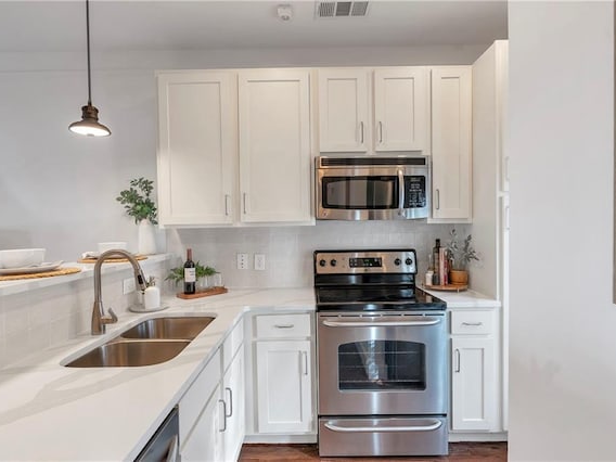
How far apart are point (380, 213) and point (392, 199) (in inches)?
4.8

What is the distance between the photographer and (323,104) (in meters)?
2.32

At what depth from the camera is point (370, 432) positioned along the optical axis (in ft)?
6.74

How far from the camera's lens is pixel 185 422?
1.12 metres

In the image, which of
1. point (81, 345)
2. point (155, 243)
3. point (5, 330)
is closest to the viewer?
point (5, 330)

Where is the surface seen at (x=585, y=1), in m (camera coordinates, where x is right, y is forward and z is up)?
(0.59, 0.75, 0.49)

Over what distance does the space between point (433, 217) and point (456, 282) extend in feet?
1.61

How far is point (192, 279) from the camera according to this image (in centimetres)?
239

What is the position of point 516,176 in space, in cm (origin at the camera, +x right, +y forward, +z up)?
(60, 100, 16)

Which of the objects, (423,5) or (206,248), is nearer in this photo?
(423,5)

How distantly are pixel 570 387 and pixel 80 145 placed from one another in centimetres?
321

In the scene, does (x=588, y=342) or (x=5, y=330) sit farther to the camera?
(x=5, y=330)

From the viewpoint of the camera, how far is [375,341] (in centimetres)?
207

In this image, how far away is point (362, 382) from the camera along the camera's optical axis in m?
2.09

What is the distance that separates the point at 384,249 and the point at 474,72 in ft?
4.40

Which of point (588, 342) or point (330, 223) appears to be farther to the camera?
point (330, 223)

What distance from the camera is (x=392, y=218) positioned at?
2.33 meters

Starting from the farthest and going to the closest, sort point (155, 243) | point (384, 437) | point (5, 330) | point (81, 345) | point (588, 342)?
point (155, 243)
point (384, 437)
point (81, 345)
point (5, 330)
point (588, 342)

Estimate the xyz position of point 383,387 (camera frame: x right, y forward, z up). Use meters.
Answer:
(0.45, 2.08, -0.93)

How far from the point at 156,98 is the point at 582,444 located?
9.40ft

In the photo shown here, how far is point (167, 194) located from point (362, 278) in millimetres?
1512

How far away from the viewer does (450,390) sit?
2131 millimetres

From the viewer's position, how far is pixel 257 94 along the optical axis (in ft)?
7.63
